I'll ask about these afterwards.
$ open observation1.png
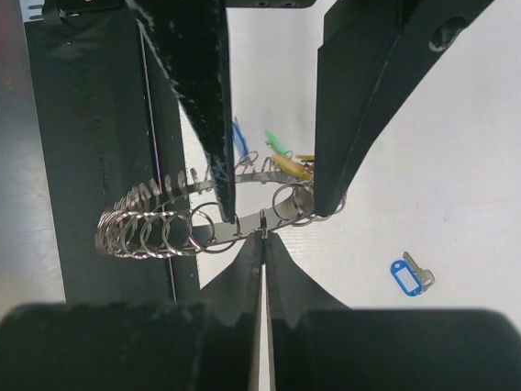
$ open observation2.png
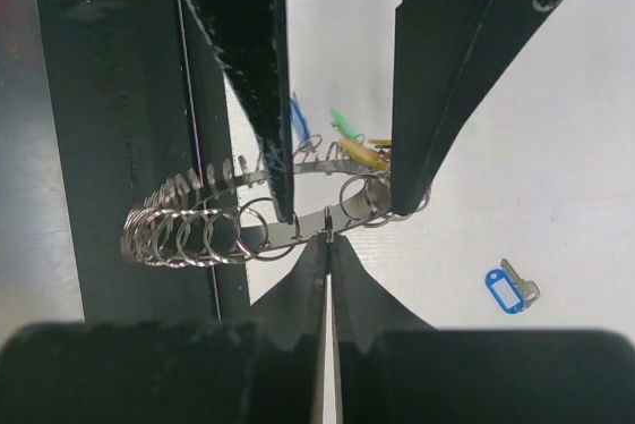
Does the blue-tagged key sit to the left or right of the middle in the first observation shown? Right
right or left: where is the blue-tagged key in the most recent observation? Right
